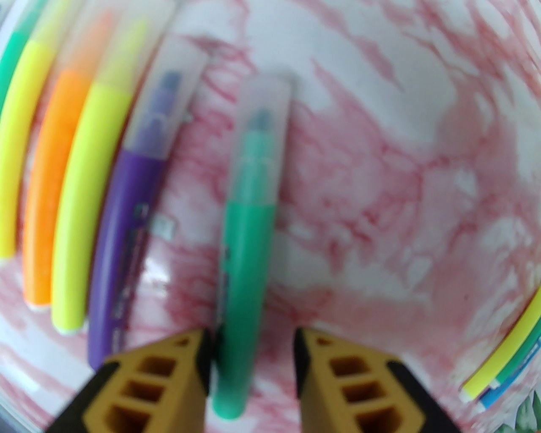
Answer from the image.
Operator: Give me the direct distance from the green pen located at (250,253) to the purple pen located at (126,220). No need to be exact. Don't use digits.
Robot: four centimetres
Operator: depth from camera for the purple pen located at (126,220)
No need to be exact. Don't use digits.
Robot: eight centimetres
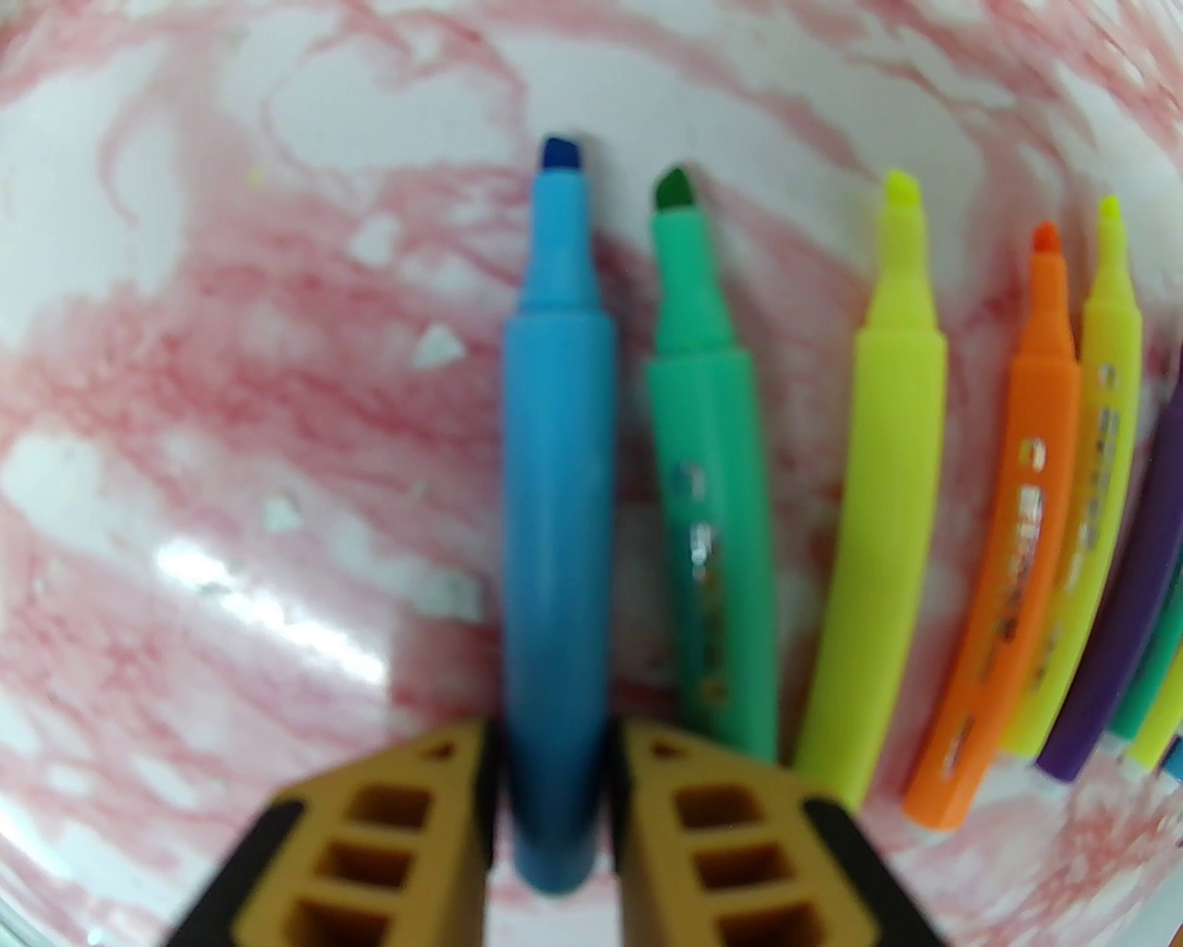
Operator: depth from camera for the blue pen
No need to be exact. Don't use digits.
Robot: eight centimetres
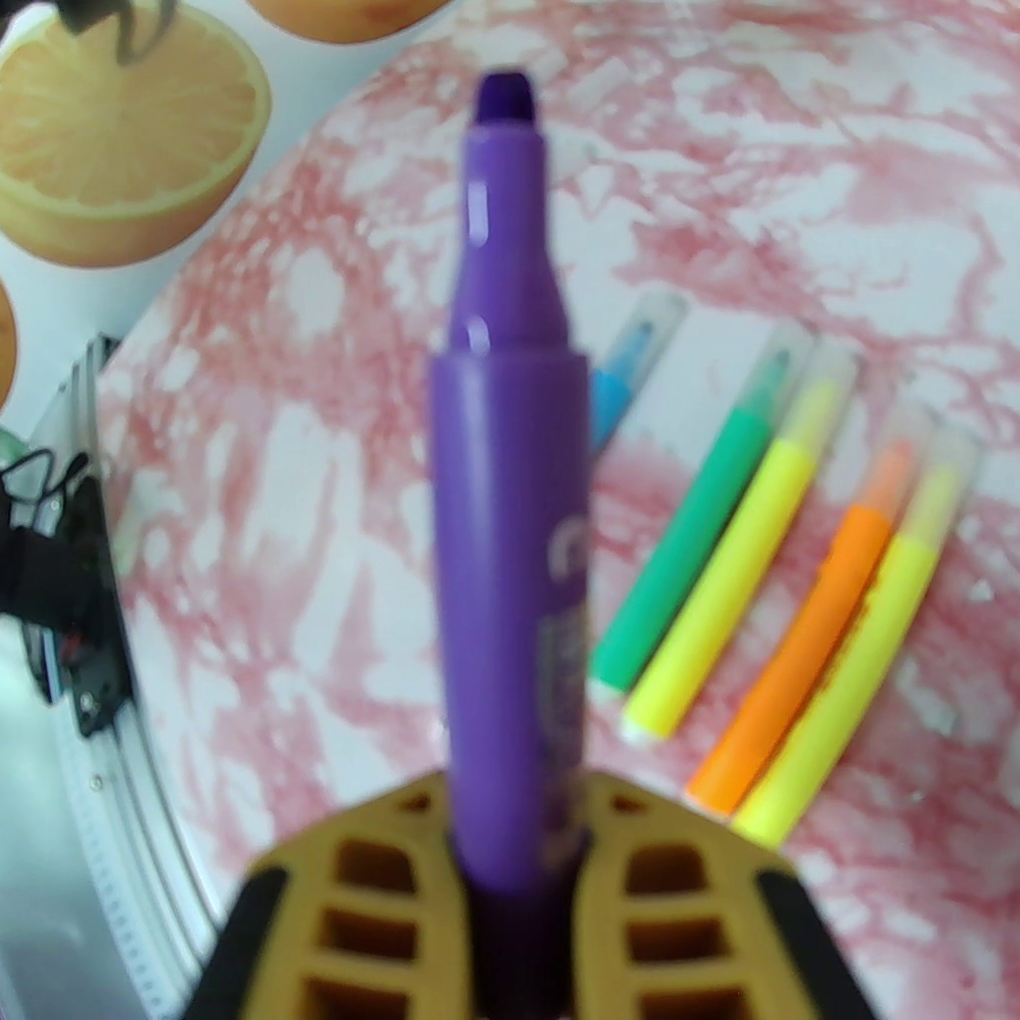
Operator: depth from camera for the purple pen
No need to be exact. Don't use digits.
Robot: five centimetres
